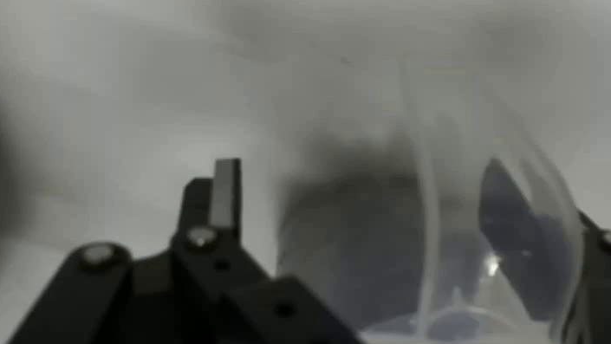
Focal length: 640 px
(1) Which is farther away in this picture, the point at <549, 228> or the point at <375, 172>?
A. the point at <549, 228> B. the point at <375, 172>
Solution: B
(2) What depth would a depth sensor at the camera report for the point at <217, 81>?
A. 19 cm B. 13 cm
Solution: A
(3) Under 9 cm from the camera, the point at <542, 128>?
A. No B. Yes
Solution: A
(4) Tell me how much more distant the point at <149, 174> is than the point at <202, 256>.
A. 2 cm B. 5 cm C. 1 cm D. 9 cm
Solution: D
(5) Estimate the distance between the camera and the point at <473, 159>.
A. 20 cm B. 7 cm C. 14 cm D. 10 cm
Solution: A
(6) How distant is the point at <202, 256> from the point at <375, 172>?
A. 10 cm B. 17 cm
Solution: A
